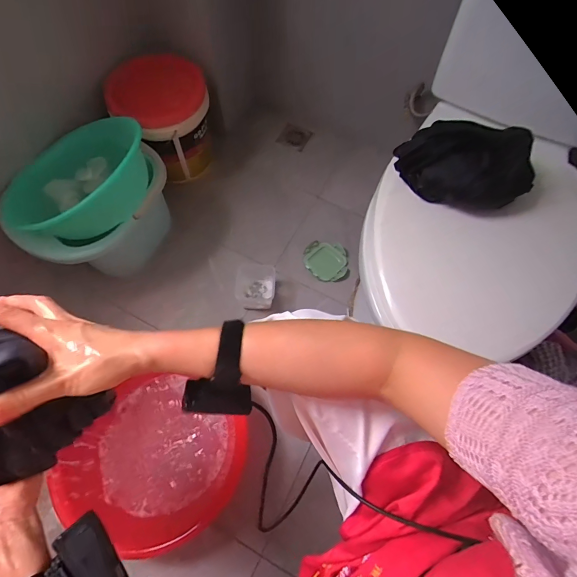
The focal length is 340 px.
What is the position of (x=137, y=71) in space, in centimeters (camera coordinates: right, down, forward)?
(-41.6, -59.8, 93.7)

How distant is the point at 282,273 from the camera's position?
3.345 feet

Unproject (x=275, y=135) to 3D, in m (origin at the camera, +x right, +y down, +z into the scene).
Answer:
(-0.049, -0.565, 1.259)

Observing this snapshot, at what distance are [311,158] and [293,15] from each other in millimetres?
414

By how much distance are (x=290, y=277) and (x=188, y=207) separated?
14.43 inches

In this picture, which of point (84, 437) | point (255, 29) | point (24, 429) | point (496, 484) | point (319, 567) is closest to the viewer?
point (496, 484)

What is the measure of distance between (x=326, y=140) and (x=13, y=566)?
1.178m

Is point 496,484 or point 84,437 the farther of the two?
point 84,437

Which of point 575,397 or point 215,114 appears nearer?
point 575,397

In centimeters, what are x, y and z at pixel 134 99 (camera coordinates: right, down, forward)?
(-40.9, -50.2, 90.6)

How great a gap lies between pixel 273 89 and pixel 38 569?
1312mm

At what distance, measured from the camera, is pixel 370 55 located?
97.8 centimetres

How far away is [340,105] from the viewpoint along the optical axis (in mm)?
1083

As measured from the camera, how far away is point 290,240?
40.40 inches

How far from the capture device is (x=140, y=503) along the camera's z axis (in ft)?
2.372

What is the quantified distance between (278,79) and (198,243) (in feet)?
2.113

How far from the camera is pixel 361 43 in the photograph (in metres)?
0.986

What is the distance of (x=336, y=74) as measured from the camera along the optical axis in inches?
41.78

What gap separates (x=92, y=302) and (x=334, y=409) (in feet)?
2.700

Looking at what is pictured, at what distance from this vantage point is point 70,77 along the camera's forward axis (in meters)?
0.920

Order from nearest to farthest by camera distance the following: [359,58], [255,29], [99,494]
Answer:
[99,494] → [359,58] → [255,29]

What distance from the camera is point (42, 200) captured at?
0.807 m

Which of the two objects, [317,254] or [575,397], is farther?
[317,254]
